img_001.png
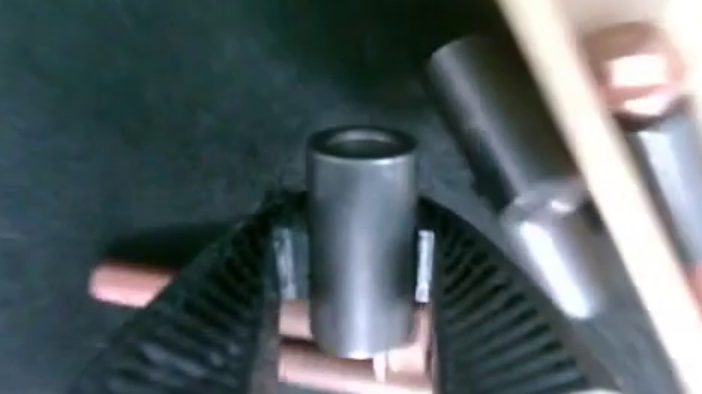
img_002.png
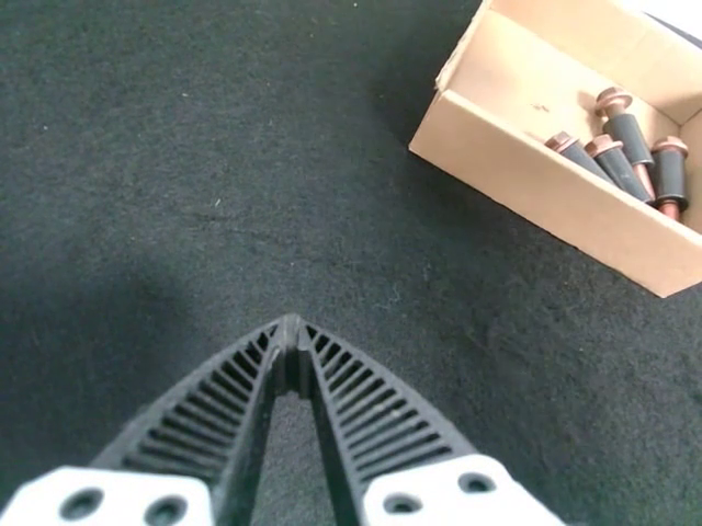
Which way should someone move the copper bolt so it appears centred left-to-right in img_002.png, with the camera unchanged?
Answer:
left
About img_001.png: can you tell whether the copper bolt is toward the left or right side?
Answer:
left
